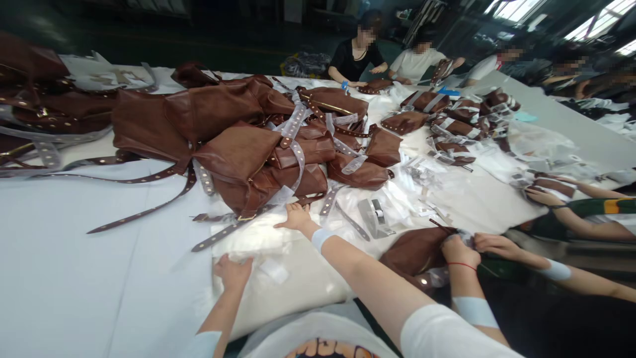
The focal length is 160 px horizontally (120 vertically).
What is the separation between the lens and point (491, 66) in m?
1.87

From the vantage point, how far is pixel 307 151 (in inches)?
25.80

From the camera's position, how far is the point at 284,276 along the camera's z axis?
0.52m

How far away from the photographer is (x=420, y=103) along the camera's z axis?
1.30 metres

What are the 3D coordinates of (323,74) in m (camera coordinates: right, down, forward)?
(-0.019, -1.933, 2.148)

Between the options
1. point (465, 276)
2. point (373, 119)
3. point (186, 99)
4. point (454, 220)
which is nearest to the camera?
point (465, 276)

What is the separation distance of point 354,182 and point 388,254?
1.295 feet

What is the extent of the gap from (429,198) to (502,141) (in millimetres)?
1232

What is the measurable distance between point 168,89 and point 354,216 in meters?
1.55

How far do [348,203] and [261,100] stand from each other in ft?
2.51

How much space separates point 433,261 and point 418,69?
2494 mm

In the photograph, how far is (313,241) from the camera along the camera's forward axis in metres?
0.41

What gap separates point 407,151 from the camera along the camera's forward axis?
1.05m

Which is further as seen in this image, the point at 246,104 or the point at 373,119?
the point at 373,119

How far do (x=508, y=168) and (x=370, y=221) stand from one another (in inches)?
53.51

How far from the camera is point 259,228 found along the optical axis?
1.890 ft

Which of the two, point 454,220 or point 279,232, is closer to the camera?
point 279,232

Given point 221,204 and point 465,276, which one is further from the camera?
point 221,204

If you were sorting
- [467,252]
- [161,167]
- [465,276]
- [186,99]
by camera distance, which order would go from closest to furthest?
[465,276]
[467,252]
[186,99]
[161,167]

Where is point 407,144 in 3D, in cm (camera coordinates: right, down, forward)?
(59.9, -34.3, 112.6)

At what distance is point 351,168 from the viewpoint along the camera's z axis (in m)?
0.66

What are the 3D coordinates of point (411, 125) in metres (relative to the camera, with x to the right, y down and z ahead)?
(0.602, -0.500, 1.083)

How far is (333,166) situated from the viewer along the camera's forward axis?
28.52 inches
